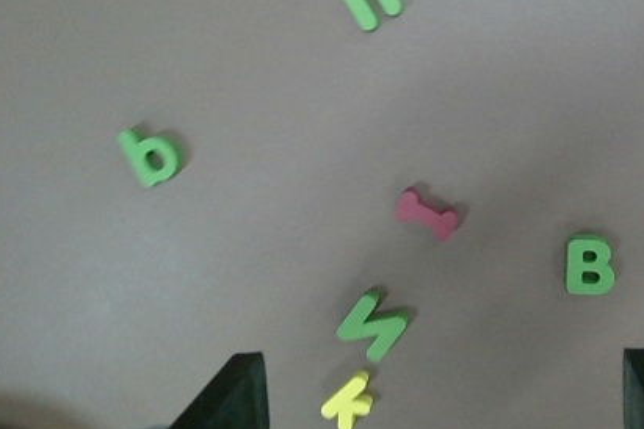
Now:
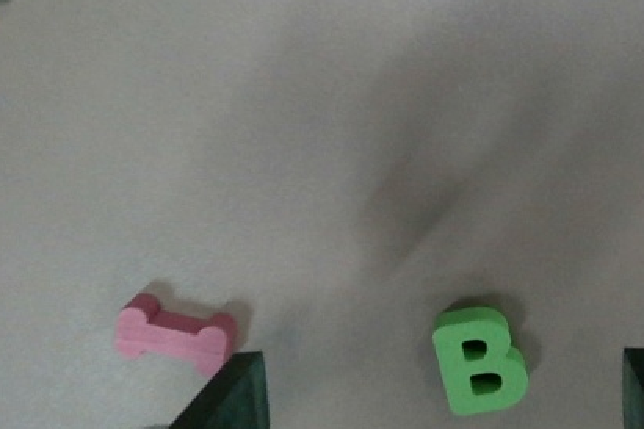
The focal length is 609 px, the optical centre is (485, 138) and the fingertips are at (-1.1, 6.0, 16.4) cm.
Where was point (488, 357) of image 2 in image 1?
[596, 262]
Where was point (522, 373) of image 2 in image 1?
[612, 276]
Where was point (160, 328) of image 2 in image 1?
[423, 207]
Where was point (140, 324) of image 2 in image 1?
[412, 203]
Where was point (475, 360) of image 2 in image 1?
[588, 263]
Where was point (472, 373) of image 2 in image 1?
[584, 270]
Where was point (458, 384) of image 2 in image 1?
[575, 275]
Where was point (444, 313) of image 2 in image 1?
[574, 234]
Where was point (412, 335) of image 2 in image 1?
[554, 243]
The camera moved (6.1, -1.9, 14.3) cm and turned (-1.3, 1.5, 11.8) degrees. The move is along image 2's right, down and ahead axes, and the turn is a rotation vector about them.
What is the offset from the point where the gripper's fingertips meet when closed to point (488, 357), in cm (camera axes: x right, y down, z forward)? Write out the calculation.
In image 1: (596, 262)
Lens distortion: small
Without the rotation = (596, 262) rotated by (1.3, -1.5, -11.8) degrees = (601, 224)
Shift in y = 224 − 357 = -133 px
Pixels from centre = 224 − 138 = 86 px
Depth = (focal length × move down − pixels from centre × move ahead) ÷ shift = (609 × (-1.9) − 86 × 14.3) ÷ (-133) = (-1157.1 − 1229.8) ÷ (-133) = -2386.9 ÷ (-133) = 17.9 cm
Right of the camera = (x − centre x) × depth ÷ focal length = (488 − 485) × 17.9 ÷ 609 = 0.1 cm
Down from the camera = (y − centre y) × depth ÷ focal length = (357 − 138) × 17.9 ÷ 609 = 6.4 cm
From the fingertips = (right, down, depth) − fingertips = (0.1, 6.4, 17.9) − (-1.1, 6.0, 16.4) = (1.2, 0.4, 1.5) cm
Between the fingers? no
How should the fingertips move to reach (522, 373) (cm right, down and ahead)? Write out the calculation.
In image 1: (612, 276)
Lens distortion: small
Without the rotation = (612, 276) rotated by (1.3, -1.5, -11.8) degrees = (619, 234)
Shift in y = 234 − 373 = -139 px
Pixels from centre = 234 − 138 = 96 px
Depth = (focal length × move down − pixels from centre × move ahead) ÷ shift = (609 × (-1.9) − 96 × 14.3) ÷ (-139) = (-1157.1 − 1372.8) ÷ (-139) = -2529.9 ÷ (-139) = 18.2 cm
Right of the camera = (x − centre x) × depth ÷ focal length = (522 − 485) × 18.2 ÷ 609 = 1.1 cm
Down from the camera = (y − centre y) × depth ÷ focal length = (373 − 138) × 18.2 ÷ 609 = 7.0 cm
From the fingertips = (right, down, depth) − fingertips = (1.1, 7.0, 18.2) − (-1.1, 6.0, 16.4) = (2.2, 1.0, 1.8) cm
Between the fingers? no
